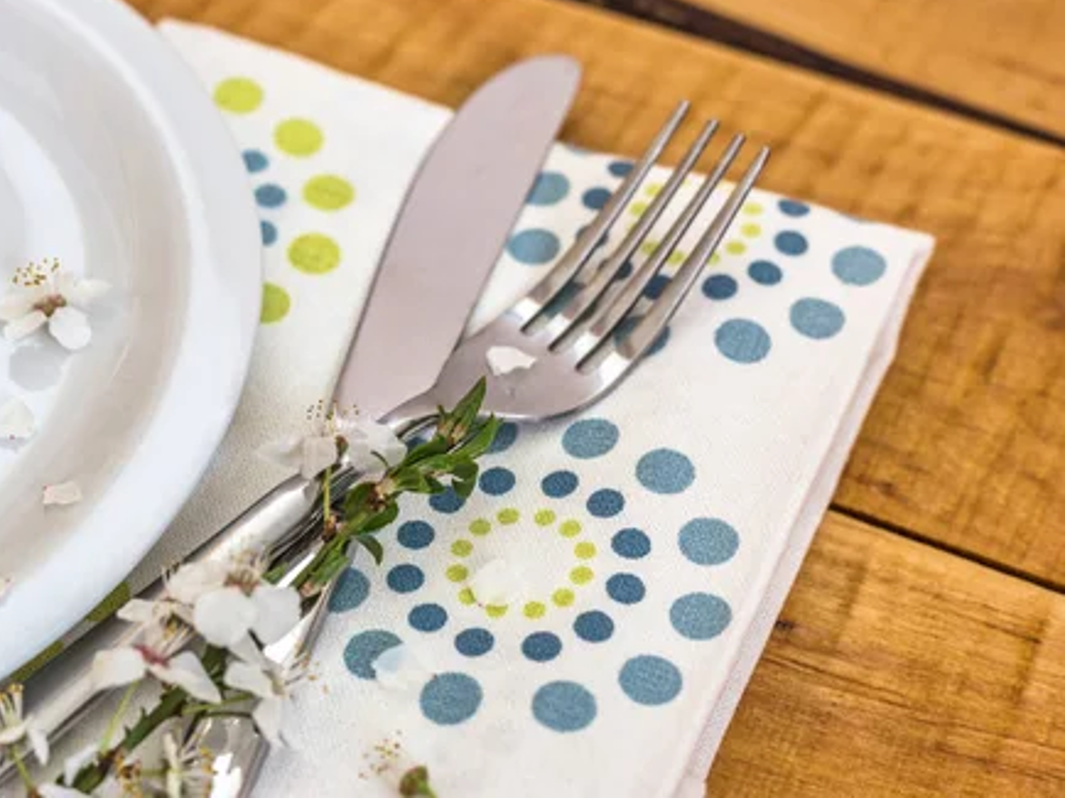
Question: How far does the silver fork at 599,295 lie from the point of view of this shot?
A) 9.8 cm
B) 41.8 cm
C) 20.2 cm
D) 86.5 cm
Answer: B

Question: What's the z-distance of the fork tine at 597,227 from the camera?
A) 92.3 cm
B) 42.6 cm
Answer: B

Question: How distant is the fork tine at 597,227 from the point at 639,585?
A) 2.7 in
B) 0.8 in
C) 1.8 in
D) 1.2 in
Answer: A

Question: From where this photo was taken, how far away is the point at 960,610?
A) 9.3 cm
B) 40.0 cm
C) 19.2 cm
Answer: B

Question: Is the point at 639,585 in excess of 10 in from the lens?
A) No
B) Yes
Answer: B

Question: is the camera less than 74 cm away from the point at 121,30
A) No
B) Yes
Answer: B

